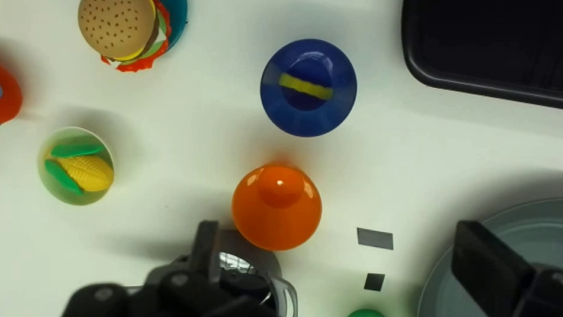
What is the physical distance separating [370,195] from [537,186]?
0.158m

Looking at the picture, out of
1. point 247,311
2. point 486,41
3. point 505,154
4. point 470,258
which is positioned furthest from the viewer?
point 505,154

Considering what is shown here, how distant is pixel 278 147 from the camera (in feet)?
1.465

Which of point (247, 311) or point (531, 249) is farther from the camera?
point (531, 249)

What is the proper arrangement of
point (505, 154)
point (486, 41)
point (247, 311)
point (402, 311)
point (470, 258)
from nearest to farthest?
point (247, 311) → point (470, 258) → point (486, 41) → point (505, 154) → point (402, 311)

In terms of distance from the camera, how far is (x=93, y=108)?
0.450 metres

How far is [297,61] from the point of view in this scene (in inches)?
15.98

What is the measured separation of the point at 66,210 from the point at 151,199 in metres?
0.102

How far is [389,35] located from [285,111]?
0.440ft

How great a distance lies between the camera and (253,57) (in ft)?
1.417

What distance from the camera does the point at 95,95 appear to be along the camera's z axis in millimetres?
447

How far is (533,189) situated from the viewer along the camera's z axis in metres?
0.442

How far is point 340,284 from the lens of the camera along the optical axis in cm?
47.1

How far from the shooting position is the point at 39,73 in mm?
447

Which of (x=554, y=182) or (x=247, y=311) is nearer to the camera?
(x=247, y=311)

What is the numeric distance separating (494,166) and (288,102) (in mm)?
214

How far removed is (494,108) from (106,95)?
0.384m

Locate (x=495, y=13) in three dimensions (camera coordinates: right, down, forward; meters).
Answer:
(0.189, -0.128, 0.408)

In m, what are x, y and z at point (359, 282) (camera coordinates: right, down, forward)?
(0.083, 0.135, 0.470)

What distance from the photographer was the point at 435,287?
446 mm

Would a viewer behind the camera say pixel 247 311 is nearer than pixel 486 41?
Yes

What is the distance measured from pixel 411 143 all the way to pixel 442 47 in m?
0.092

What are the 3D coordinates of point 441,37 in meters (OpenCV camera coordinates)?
(0.144, -0.109, 0.411)
